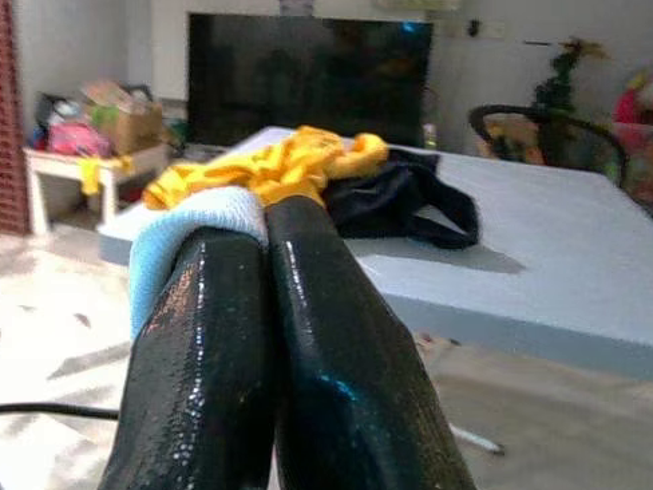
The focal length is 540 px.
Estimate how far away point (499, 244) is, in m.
0.773
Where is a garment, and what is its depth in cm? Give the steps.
Position in the image: (376, 205)
Edge pixels: (326, 188), (474, 205)
Size in pixels = √((474 - 326)² + (205 - 188)²) = 149 px
Real size ≈ 20.5 cm
Depth = focal length · real size / size in pixels = 540 · 20.5 / 149 = 74.3 cm
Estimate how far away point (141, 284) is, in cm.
8.2
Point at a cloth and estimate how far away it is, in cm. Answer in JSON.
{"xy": [299, 165], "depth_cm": 80.1}
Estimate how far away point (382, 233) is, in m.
0.787
